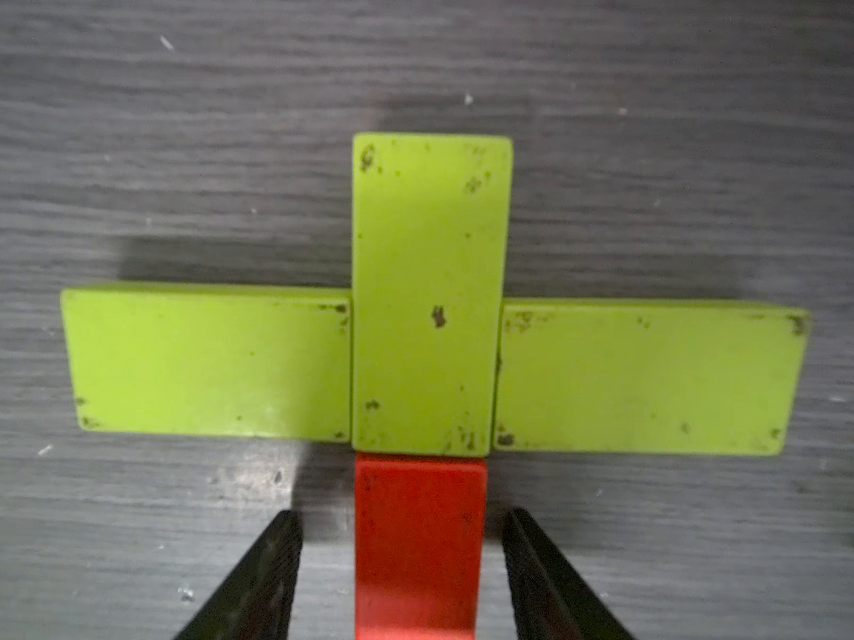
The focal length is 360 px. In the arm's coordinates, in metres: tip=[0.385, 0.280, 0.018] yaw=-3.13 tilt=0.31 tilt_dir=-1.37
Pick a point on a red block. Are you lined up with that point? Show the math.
Red block: at (419, 542)
Going straight down, the gripper lands at: (410, 527)
Offset right in the picture: about 0.003 m
Offset up in the picture: about 0.009 m, ignoring height (the point only appears below the landing spot because of the viewpoint)
Picture right, in the arm's axes = (cos(yaw), sin(yaw)) = (cos(-3.13), sin(-3.13)) = (-1.000, -0.012)
Picture up, in the arm's axes = (-sin(yaw), cos(yaw)) = (0.012, -1.000)
Move = offset right * picture right + offset up * picture up = 0.003 * (-1.000, -0.012) + 0.009 * (0.012, -1.000) = (-0.003, -0.009) m
New position = tip + move = (0.385, 0.280) + (-0.003, -0.009) = (0.382, 0.271) m
Length of the move = sqrt((-0.003)^2 + (-0.009)^2) = 0.009 m
Lined up (within 0.02 m)? 0.009 < 0.02, so yes
